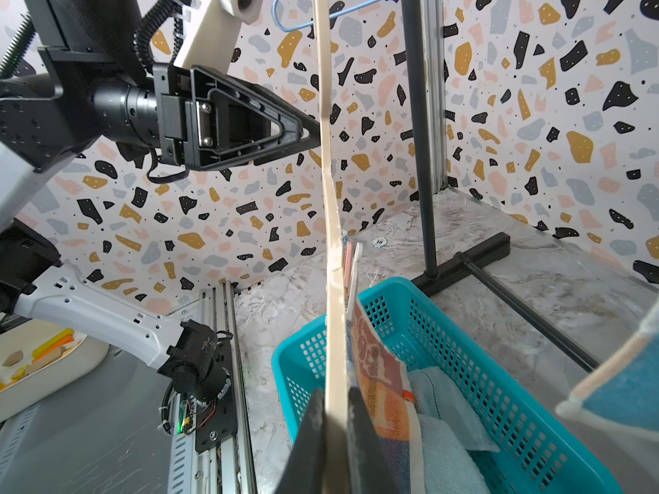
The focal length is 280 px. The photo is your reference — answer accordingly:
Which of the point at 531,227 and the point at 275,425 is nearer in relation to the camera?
the point at 275,425

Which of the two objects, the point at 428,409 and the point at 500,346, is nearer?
the point at 428,409

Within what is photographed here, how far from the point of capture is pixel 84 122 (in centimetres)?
25.3

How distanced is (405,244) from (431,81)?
41.8cm

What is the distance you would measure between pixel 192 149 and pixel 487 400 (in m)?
0.43

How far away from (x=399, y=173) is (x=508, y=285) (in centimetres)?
44.3

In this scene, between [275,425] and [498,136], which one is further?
[498,136]

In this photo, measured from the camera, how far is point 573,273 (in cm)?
52.3

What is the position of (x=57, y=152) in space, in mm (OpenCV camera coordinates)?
(-256, -83, 265)

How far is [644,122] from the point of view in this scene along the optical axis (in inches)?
16.19

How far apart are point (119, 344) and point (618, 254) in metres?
0.88

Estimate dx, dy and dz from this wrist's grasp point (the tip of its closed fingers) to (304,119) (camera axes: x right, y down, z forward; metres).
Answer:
(-0.023, -0.144, 0.123)

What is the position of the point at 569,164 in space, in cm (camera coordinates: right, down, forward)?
(47.3, -15.3, 53.2)

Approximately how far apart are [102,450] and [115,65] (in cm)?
61.9

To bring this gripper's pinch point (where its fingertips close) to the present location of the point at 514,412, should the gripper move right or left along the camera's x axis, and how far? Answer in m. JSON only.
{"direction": "right", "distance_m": 0.215}

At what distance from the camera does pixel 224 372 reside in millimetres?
544

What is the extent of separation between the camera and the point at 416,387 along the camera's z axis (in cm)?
39.3

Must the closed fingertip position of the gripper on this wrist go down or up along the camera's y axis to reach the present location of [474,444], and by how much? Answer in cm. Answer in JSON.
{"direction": "down", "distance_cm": 18.6}

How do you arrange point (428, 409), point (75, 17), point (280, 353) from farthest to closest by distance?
point (280, 353), point (428, 409), point (75, 17)

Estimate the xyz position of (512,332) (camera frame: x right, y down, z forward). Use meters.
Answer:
(0.316, 0.138, 0.469)

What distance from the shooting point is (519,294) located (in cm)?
52.1

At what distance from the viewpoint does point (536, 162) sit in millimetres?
592

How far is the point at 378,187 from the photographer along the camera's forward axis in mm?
848

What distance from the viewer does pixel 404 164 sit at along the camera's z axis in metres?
0.84

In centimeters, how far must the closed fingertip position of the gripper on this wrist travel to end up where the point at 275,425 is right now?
45.0

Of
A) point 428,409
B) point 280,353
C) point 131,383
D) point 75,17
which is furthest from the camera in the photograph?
point 131,383

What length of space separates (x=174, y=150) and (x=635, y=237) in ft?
2.35
